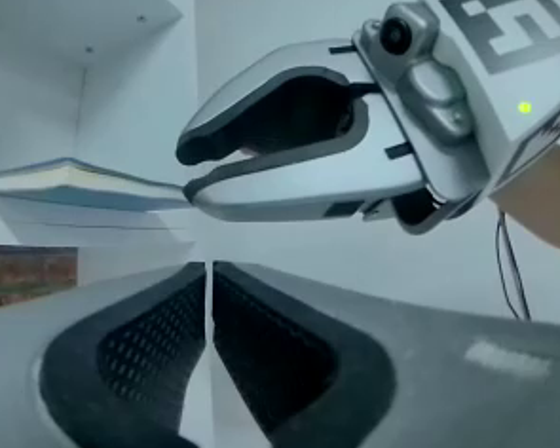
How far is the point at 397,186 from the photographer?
121 mm

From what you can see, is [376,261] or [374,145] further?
[376,261]

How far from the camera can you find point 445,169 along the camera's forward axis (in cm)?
11.6

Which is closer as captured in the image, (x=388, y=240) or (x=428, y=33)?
(x=428, y=33)

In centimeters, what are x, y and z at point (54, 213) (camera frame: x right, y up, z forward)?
(-15.0, -0.3, 16.1)

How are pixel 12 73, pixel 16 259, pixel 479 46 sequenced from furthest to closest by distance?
pixel 16 259 > pixel 12 73 > pixel 479 46

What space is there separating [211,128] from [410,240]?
530 millimetres

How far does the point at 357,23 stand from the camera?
575 mm

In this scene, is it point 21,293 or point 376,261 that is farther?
point 376,261

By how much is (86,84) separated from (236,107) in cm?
44.8

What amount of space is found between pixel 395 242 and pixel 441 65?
50.1 cm

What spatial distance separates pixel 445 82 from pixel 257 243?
1.912 feet

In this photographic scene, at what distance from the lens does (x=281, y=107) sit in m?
0.15

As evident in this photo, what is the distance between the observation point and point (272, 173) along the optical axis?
0.402 feet

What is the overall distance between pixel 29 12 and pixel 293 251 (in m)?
0.66

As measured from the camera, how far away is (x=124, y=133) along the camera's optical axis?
359 mm

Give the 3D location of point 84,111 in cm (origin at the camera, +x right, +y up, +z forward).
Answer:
(-33.5, 17.7, 39.1)

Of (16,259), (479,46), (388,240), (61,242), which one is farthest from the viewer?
(388,240)

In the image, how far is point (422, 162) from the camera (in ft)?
0.39

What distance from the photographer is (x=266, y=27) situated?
651mm

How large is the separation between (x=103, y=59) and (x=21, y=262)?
38.0 cm

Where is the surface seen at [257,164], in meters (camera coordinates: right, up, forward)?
(-0.009, 0.025, 0.123)

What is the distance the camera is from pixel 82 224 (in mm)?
184
